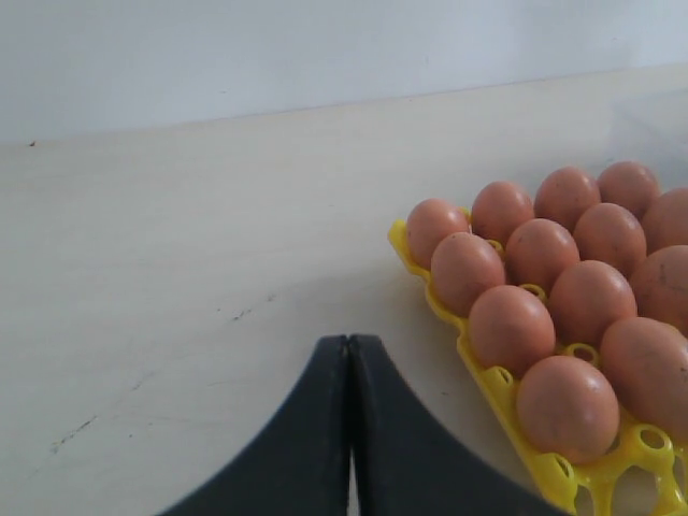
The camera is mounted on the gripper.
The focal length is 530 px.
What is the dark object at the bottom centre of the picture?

It is the gripper, with its dark jaws coming to a blunt tip.

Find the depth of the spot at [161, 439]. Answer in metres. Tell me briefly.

0.291 meters from the camera.

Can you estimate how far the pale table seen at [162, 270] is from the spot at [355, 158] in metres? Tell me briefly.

Around 0.235 meters, point to point.

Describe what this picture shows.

A dark gripper reaches over a pale surface, with rows of brown eggs in a yellow tray on the right.

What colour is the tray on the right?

The tray is yellow.

